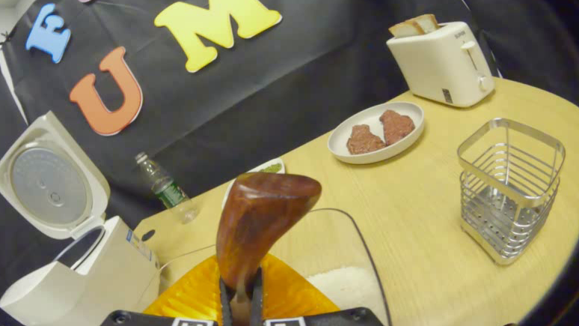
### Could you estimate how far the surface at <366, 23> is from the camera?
603 mm

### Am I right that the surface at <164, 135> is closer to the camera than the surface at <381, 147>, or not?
no

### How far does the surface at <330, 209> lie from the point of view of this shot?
363 mm

